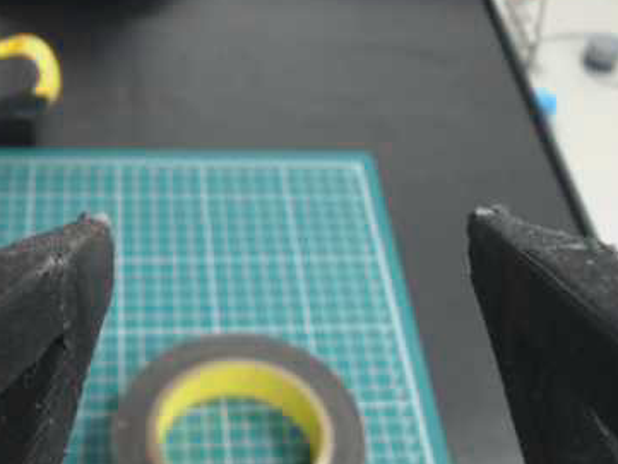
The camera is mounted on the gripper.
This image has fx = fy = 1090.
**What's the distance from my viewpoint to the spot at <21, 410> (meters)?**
It's roughly 0.137 m from the lens.

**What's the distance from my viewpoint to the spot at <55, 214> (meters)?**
It's roughly 0.619 m from the lens.

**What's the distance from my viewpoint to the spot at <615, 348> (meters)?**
It's roughly 0.109 m from the lens.

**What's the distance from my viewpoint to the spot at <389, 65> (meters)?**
It's roughly 0.755 m from the lens.

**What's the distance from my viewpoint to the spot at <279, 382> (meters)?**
It's roughly 0.539 m from the lens.

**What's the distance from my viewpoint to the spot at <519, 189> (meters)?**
It's roughly 0.688 m from the lens.

